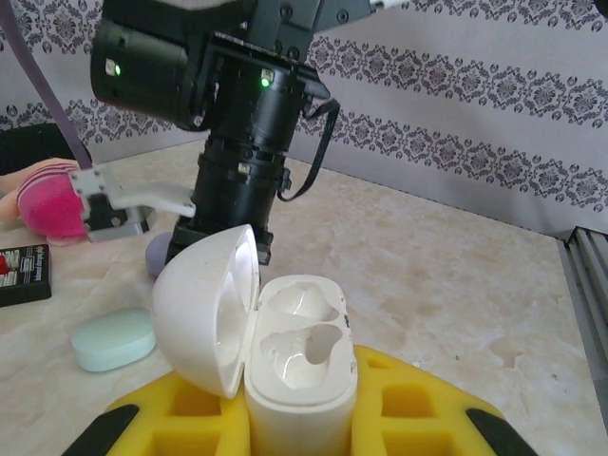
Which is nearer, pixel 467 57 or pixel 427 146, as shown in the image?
pixel 467 57

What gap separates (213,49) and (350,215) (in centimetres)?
38.7

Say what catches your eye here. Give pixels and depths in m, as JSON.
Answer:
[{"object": "white charging case", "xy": [296, 381], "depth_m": 0.068}]

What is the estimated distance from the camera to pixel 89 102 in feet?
1.875

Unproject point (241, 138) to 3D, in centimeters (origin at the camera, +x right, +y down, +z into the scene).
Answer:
(-3.5, -5.8, 23.5)

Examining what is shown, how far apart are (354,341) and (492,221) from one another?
1.394 feet

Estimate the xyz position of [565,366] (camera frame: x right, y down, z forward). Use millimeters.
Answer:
(248, 125, 342)

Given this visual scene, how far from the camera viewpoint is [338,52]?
753 millimetres

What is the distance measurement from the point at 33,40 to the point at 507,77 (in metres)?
0.719

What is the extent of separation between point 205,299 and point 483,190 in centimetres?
75.4

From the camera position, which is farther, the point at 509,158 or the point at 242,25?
the point at 509,158

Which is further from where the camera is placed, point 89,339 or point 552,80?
point 552,80

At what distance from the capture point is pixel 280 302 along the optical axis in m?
0.091

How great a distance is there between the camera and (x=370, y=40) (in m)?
0.716

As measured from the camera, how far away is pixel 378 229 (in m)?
0.546

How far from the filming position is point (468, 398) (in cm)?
6.7

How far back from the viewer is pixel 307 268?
429 millimetres

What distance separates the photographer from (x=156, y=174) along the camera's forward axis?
61.2 cm
